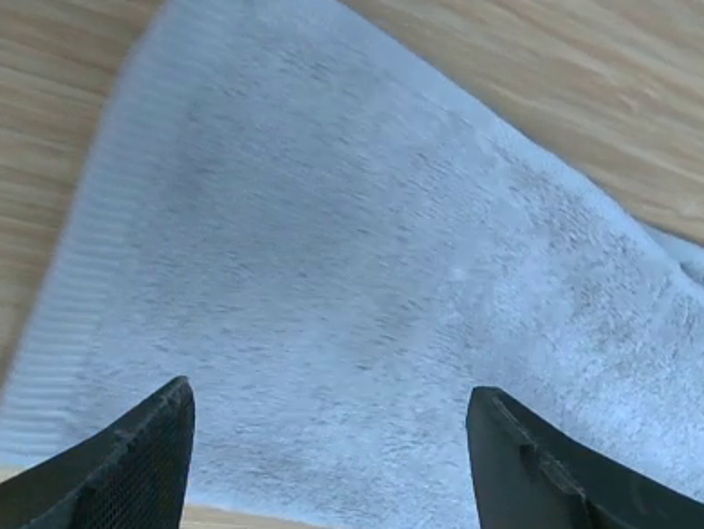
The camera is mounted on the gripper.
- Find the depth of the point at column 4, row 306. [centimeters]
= 17.0
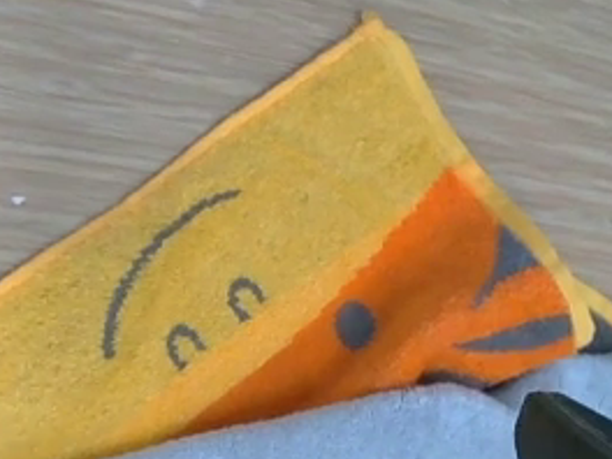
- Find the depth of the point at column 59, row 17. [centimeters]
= 31.4
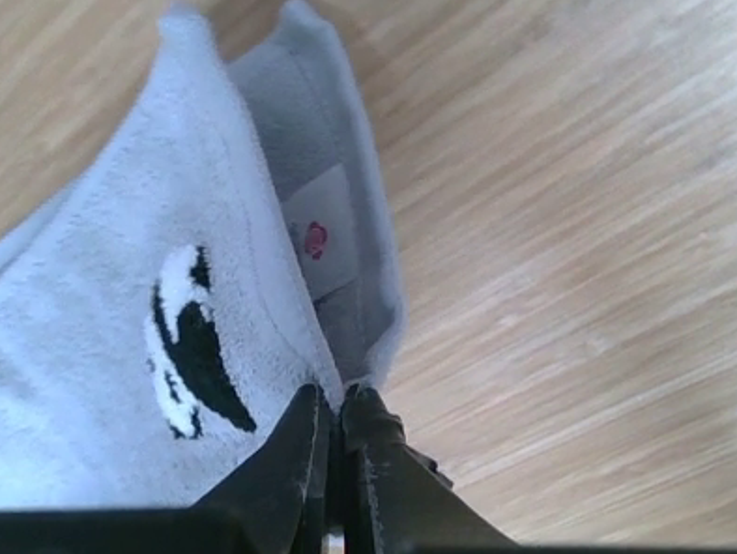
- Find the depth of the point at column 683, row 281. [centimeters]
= 20.4
